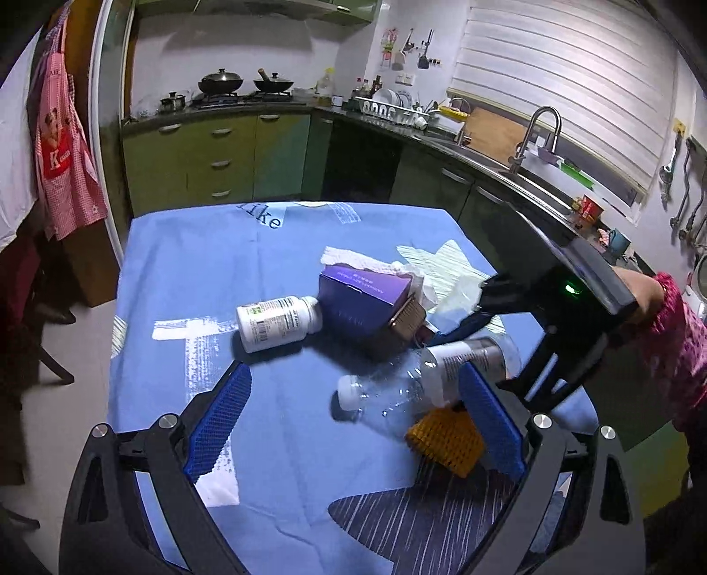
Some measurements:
[request] Tell me how wide the white pill bottle at pixel (276, 323) is. Roughly is fine.
[reply] 5 cm
[request] Find the real distance, not the image one, between the purple box at pixel (363, 301) and the blue tablecloth at pixel (199, 266). Roughly is fine.
[reply] 24 cm
[request] How far does the blue tablecloth at pixel (199, 266) lie from the point of view of this shot? Roughly is fine.
[reply] 34 cm
[request] Identify the one closer to the camera: the white pill bottle at pixel (276, 323) or the sink at pixel (530, 177).
[reply] the white pill bottle
